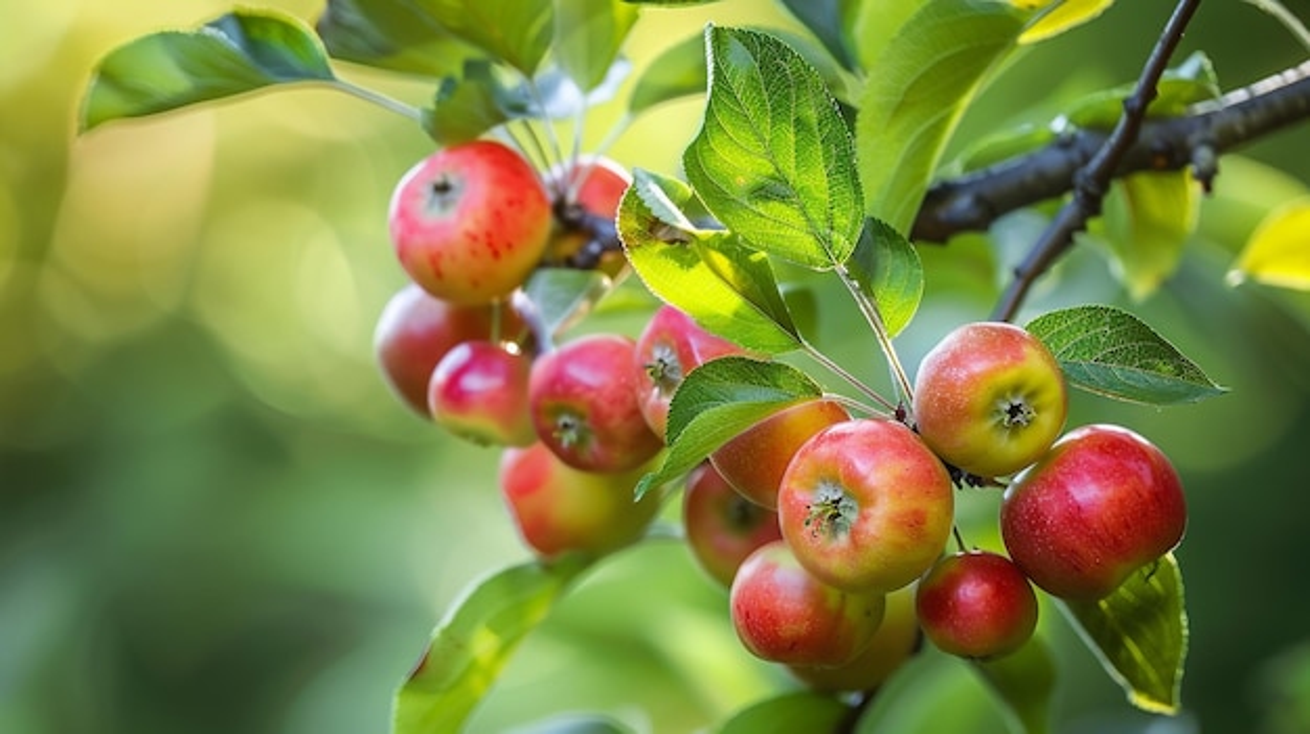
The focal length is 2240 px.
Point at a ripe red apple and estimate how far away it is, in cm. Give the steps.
Location: (1093, 511)
Endpoints: (1013, 559), (1172, 465)
Size in the image = sqrt((1172 - 1013)**2 + (559 - 465)**2) = 185 px
True size ~ 4.1 cm
Depth = focal length * true size / size in the image = 2240 * 4.1 / 185 = 49.6 cm
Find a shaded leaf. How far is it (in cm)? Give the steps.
Location: (1120, 356)
Endpoints: (1032, 320), (1221, 394)
Size in the image = sqrt((1221 - 1032)**2 + (394 - 320)**2) = 203 px
True size ~ 4.5 cm
Depth = focal length * true size / size in the image = 2240 * 4.5 / 203 = 49.7 cm
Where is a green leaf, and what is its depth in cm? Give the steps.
Location: (775, 153)
Endpoints: (723, 28), (821, 268)
Size in the image = sqrt((821 - 723)**2 + (268 - 28)**2) = 259 px
True size ~ 5.9 cm
Depth = focal length * true size / size in the image = 2240 * 5.9 / 259 = 51.0 cm
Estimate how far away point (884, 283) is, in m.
0.521
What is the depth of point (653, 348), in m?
0.554
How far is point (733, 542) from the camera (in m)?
0.611
